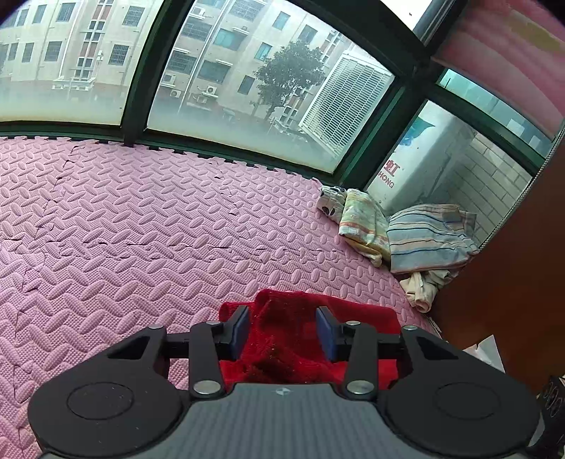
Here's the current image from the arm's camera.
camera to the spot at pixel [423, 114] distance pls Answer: roughly 31.4 in
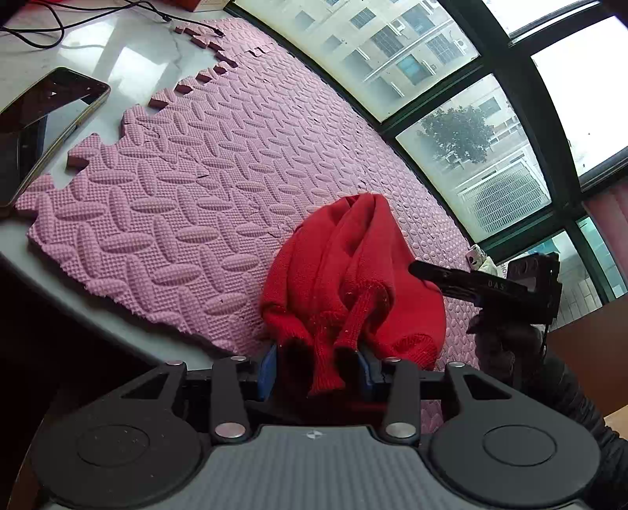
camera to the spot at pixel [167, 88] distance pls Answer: roughly 9.1 in
